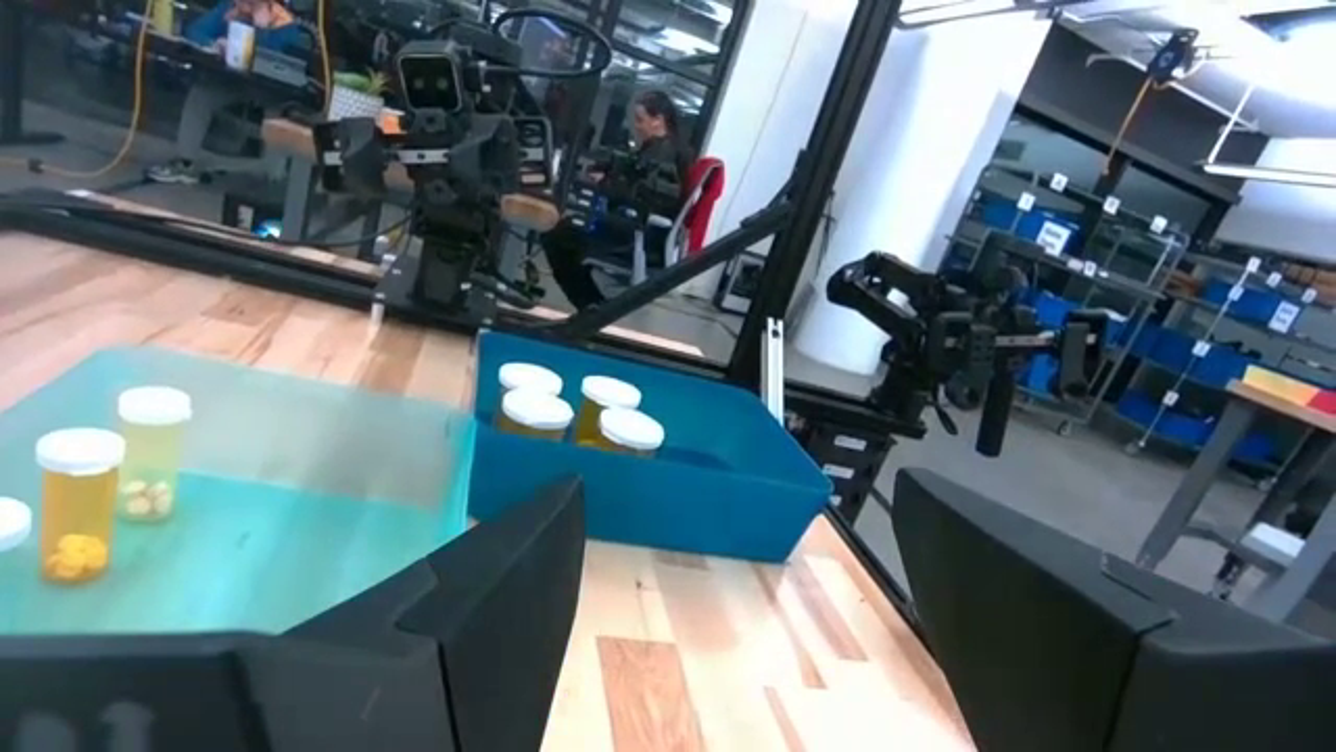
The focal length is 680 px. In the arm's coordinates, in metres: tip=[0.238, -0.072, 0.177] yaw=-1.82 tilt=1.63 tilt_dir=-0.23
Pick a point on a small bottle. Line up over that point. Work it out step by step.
Small bottle: at (80, 452)
Spot straight below the gripper: below the image
Error right in the image ≈ -0.218 m
Error up in the image ≈ 0.147 m
Image right, in the arm's axes = (cos(yaw), sin(yaw)) = (cos(-1.82), sin(-1.82)) = (-0.247, -0.969)
Image up, in the arm's axes = (-sin(yaw), cos(yaw)) = (0.969, -0.247)
Move = error right · image right + error up · image up = -0.218 · (-0.247, -0.969) + 0.147 · (0.969, -0.247) = (0.196, 0.175) m
New position = tip + move = (0.238, -0.072) + (0.196, 0.175) = (0.434, 0.103) m
Distance to move = √(0.196² + 0.175²) = 0.263 m
Lined up already (within 0.02 m)? 0.263 ≥ 0.02, so no
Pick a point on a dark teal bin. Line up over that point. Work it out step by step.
Dark teal bin: at (725, 498)
Spot straight below the gripper: below the image
Error right in the image ≈ 0.072 m
Error up in the image ≈ 0.318 m
Image right, in the arm's axes = (cos(yaw), sin(yaw)) = (cos(-1.82), sin(-1.82)) = (-0.247, -0.969)
Image up, in the arm's axes = (-sin(yaw), cos(yaw)) = (0.969, -0.247)
Move = error right · image right + error up · image up = 0.072 · (-0.247, -0.969) + 0.318 · (0.969, -0.247) = (0.290, -0.148) m
New position = tip + move = (0.238, -0.072) + (0.290, -0.148) = (0.528, -0.220) m
Distance to move = √(0.290² + (-0.148)²) = 0.326 m
Lined up already (within 0.02 m)? 0.326 ≥ 0.02, so no
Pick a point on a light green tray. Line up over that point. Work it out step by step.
Light green tray: at (322, 494)
Spot straight below the gripper: below the image
Error right in the image ≈ -0.166 m
Error up in the image ≈ 0.260 m
Image right, in the arm's axes = (cos(yaw), sin(yaw)) = (cos(-1.82), sin(-1.82)) = (-0.247, -0.969)
Image up, in the arm's axes = (-sin(yaw), cos(yaw)) = (0.969, -0.247)
Move = error right · image right + error up · image up = -0.166 · (-0.247, -0.969) + 0.260 · (0.969, -0.247) = (0.293, 0.097) m
New position = tip + move = (0.238, -0.072) + (0.293, 0.097) = (0.531, 0.025) m
Distance to move = √(0.293² + 0.097²) = 0.309 m
Lined up already (within 0.02 m)? 0.309 ≥ 0.02, so no
